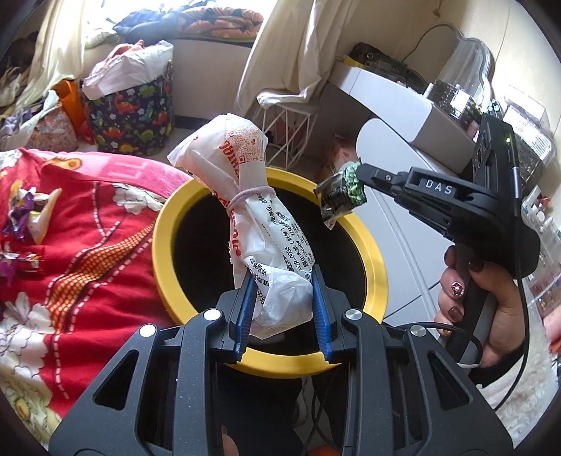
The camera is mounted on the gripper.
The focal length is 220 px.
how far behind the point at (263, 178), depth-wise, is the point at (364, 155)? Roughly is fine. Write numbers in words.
Five hundred seventy-one millimetres.
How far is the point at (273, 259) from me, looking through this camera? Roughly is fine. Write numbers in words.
One hundred six millimetres.
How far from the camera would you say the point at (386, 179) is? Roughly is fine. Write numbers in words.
One hundred seventy-three millimetres.
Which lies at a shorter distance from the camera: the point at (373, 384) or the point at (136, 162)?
The point at (373, 384).
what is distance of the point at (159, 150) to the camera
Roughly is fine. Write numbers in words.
One thousand sixty-four millimetres.
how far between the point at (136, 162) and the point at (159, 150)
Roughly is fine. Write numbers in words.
Nine hundred seventy-one millimetres.
